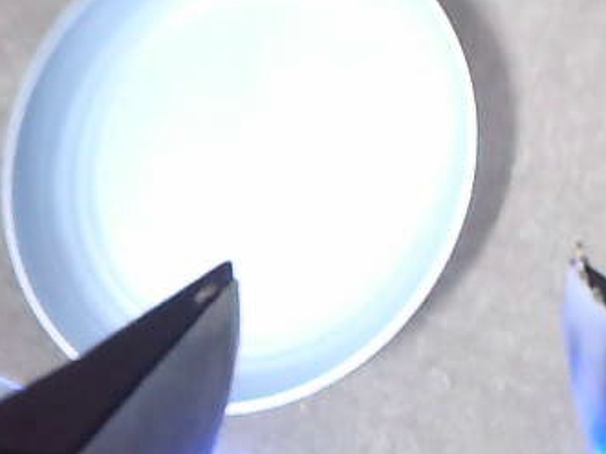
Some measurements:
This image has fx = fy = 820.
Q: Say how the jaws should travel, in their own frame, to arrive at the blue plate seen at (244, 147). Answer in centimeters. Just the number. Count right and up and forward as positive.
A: [-6.7, -6.3, 21.7]
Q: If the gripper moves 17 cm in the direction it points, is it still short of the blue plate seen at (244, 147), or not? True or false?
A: true
